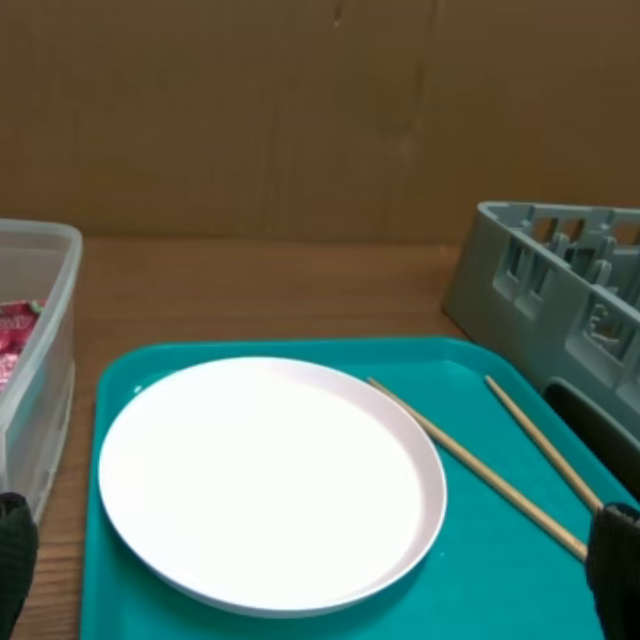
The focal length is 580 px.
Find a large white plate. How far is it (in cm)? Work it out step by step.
Position in the image: (274, 486)
Endpoints: (100, 487), (445, 487)
Apparent span = 445 - 100 = 345 px
Actual span ≈ 18.4 cm
Depth = focal length · actual span / apparent span = 580 · 18.4 / 345 = 30.9 cm
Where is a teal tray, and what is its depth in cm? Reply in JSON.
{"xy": [496, 584], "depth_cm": 29.2}
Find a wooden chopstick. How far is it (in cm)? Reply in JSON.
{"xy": [473, 463], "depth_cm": 36.1}
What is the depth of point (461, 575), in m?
0.29
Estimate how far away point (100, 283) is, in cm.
50.3
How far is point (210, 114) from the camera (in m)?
0.56
